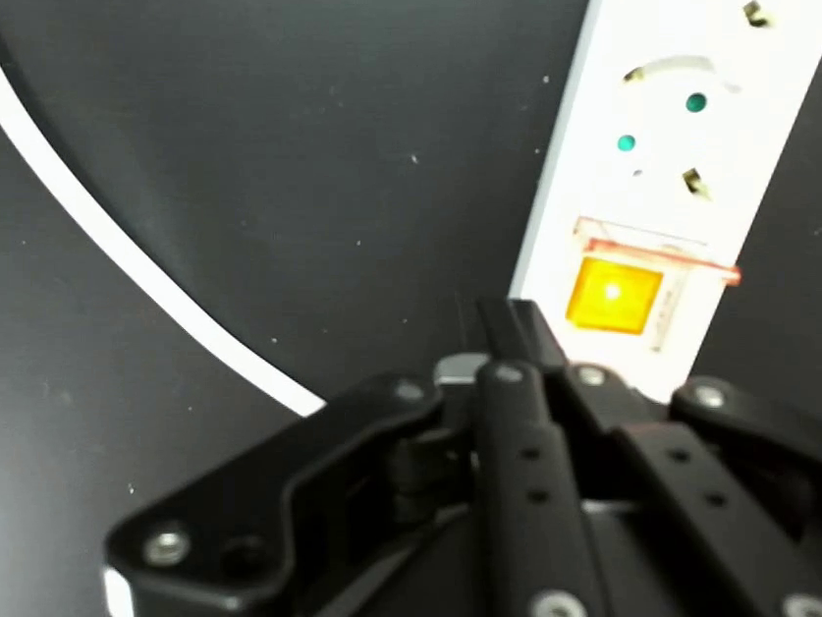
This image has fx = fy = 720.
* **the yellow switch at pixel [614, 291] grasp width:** 2 cm
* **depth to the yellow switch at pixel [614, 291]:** 19 cm
